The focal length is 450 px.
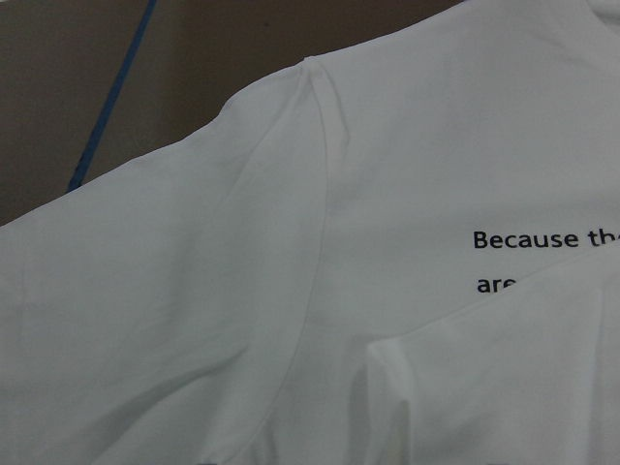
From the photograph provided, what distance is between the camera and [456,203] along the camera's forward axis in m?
0.232

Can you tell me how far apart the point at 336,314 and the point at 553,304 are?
0.096 meters

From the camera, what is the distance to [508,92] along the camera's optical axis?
10.27 inches

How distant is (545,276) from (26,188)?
340mm

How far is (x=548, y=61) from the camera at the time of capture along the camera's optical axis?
10.43 inches

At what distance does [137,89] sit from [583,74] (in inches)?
12.16

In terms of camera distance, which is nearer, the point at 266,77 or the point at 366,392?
the point at 366,392

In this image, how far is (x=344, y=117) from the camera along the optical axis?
11.06 inches

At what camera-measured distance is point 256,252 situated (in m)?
0.247

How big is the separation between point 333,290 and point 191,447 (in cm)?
9.7

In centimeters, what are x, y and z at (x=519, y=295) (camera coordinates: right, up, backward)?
(9.3, -2.9, -20.1)

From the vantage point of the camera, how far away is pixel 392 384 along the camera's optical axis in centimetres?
19.4

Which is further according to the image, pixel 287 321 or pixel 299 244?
pixel 299 244

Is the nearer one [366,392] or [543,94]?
[366,392]

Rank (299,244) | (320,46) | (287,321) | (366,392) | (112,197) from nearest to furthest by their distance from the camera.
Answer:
(366,392), (287,321), (299,244), (112,197), (320,46)

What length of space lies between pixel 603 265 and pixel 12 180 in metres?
0.382

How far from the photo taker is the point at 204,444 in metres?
0.202

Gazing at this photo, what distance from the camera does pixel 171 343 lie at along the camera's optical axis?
23.2cm

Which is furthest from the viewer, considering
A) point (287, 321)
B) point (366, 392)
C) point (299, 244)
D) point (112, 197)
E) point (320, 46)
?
point (320, 46)

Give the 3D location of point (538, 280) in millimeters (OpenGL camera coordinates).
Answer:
(102, -22, -202)

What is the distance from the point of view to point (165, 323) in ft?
0.786

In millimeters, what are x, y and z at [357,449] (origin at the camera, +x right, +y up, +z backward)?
(19, -90, -184)

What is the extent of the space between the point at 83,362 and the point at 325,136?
188 mm
